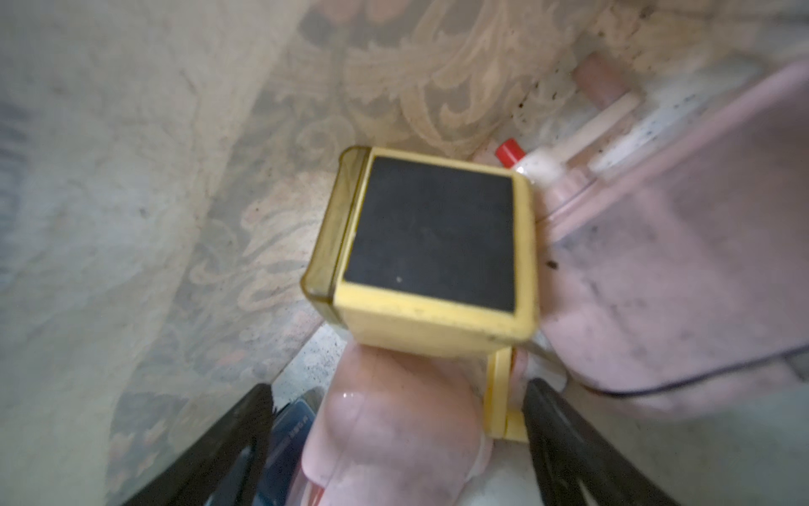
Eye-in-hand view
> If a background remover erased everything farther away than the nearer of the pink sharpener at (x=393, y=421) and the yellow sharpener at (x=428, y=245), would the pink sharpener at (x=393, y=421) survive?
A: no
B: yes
A: no
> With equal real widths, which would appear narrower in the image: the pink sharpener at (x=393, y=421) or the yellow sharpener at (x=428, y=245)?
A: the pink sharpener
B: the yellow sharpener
A: the pink sharpener
